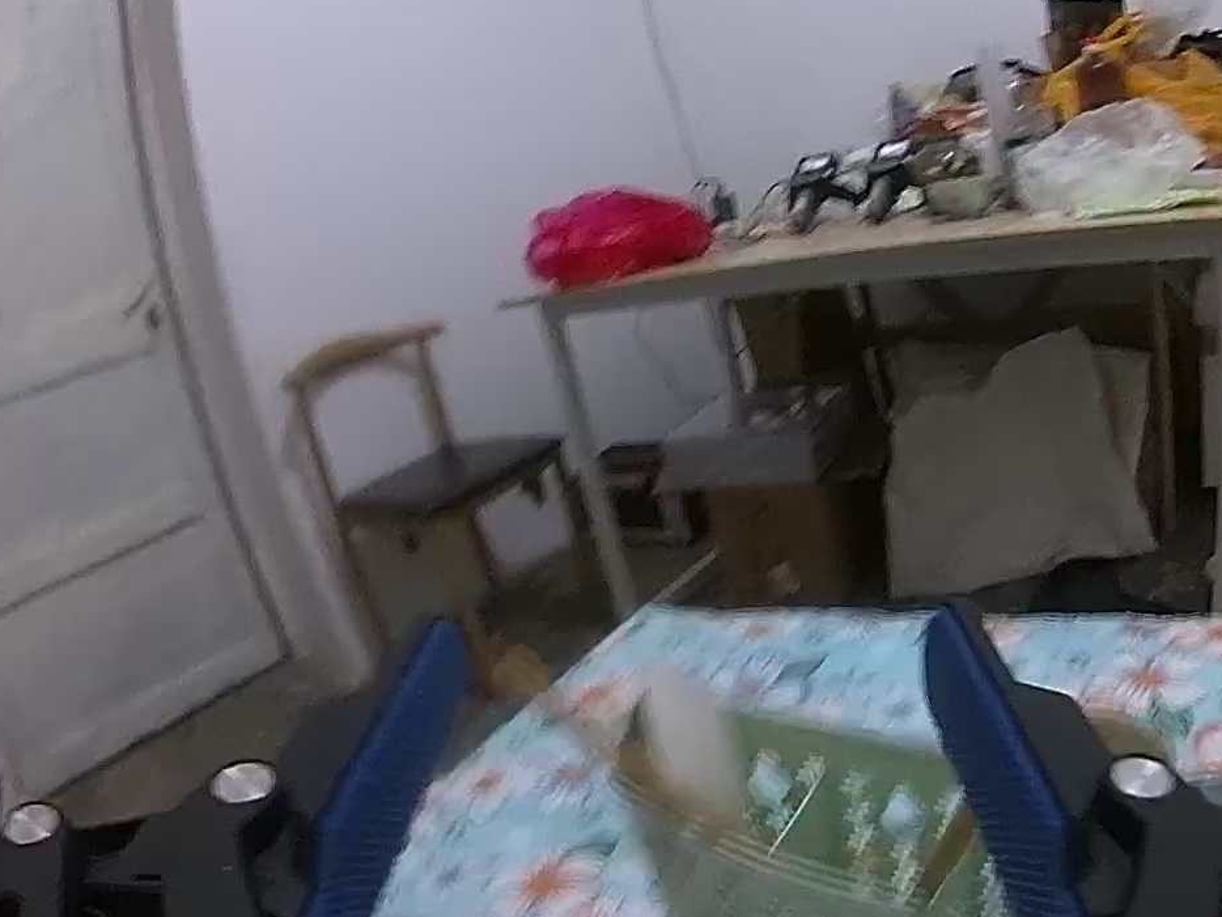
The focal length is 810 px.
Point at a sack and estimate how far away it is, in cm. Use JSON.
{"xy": [611, 230], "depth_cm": 126.8}
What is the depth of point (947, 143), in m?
1.286
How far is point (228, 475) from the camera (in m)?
1.645
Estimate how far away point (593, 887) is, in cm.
35.1
